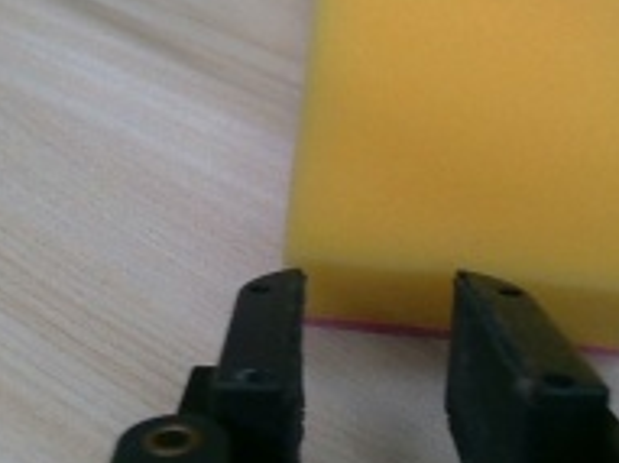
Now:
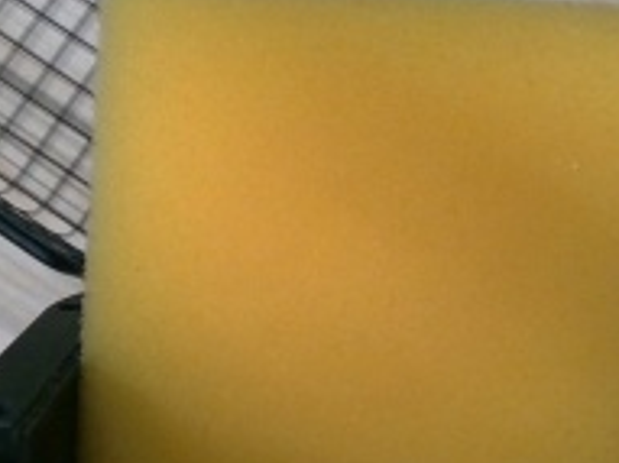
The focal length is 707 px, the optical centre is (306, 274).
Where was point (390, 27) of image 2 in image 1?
out of view
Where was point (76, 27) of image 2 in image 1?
out of view
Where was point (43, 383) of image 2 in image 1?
on the gripper
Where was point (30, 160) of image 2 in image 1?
out of view
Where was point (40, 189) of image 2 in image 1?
out of view
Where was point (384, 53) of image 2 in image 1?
out of view
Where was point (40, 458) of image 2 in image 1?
on the gripper
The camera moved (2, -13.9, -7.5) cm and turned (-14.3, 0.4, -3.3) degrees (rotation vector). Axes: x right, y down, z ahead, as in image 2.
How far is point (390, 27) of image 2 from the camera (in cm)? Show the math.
In image 1: out of view, so can't triangulate
Depth ≈ 6.6 cm
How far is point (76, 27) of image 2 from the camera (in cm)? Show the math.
In image 1: out of view, so can't triangulate
Depth ≈ 23.4 cm
